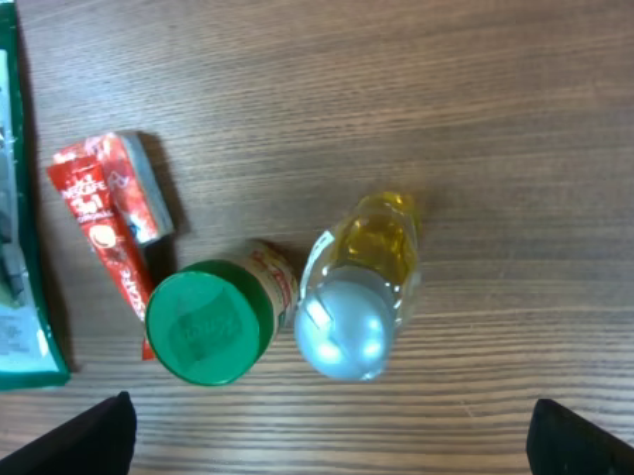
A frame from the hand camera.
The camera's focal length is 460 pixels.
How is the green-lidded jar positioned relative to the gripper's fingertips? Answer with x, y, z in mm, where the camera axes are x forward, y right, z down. (141, -57, -6)
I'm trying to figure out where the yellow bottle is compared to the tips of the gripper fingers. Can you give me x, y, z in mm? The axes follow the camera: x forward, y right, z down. (51, 10, -28)
